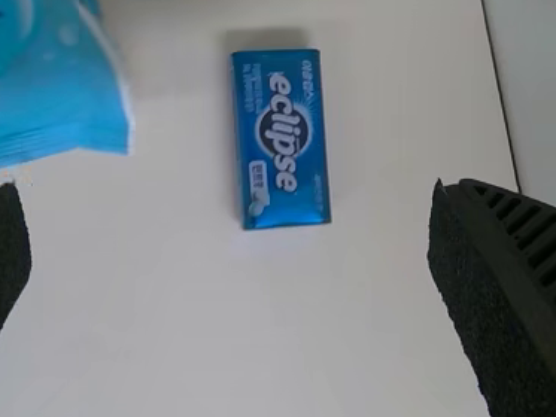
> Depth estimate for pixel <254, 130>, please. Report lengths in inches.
9.6 inches
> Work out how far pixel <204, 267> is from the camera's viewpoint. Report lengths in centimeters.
26.1 centimeters
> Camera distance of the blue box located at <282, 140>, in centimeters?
24.5 centimeters
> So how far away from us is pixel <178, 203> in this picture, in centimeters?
25.8 centimeters
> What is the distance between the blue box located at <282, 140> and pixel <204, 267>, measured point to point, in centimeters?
6.6 centimeters
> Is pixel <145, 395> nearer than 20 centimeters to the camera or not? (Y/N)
N
